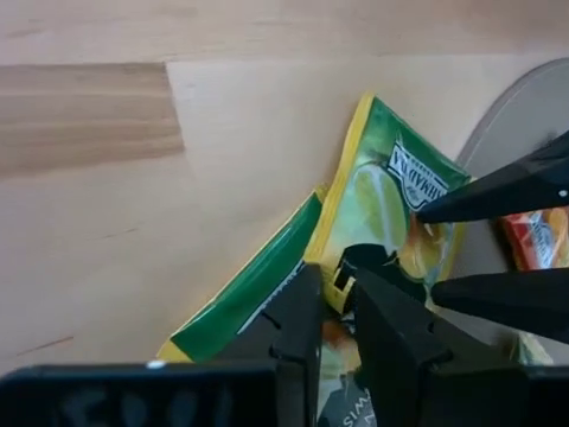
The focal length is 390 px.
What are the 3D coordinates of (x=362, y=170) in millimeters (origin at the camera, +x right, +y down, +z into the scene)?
(24, -13, 117)

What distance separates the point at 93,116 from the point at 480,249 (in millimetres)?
144

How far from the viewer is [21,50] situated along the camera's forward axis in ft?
0.259

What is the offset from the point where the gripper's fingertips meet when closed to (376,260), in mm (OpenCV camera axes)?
(13, -6, 9)

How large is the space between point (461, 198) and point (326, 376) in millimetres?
68

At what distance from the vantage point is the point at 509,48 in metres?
0.167

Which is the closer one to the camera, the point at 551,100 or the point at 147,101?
the point at 147,101

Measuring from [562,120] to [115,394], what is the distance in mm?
233

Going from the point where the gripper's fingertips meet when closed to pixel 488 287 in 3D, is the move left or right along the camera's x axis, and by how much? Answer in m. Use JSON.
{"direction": "right", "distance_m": 0.055}

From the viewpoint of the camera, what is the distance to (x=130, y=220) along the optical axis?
88mm

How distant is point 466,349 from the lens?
62 mm

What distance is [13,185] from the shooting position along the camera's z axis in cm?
7.8

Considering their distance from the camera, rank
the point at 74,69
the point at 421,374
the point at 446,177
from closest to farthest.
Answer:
the point at 421,374 < the point at 74,69 < the point at 446,177

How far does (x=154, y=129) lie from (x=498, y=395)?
3.30 inches

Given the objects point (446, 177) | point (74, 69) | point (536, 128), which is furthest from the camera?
point (536, 128)

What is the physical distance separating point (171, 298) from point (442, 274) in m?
0.096

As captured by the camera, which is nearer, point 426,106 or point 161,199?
point 161,199

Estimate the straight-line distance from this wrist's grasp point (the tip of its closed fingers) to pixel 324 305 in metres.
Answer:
0.008

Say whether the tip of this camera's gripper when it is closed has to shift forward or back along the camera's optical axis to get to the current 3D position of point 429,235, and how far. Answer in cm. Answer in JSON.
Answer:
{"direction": "forward", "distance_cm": 2.4}

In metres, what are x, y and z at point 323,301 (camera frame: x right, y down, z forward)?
(0.010, 0.023, 0.101)

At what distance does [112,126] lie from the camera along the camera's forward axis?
0.285ft

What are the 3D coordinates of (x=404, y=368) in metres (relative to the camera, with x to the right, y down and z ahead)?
(0.021, 0.027, 0.066)

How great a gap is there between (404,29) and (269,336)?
118 millimetres

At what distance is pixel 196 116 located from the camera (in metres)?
0.096

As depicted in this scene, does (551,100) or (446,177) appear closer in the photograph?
(446,177)

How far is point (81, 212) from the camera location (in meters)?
0.084

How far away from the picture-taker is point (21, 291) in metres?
0.078
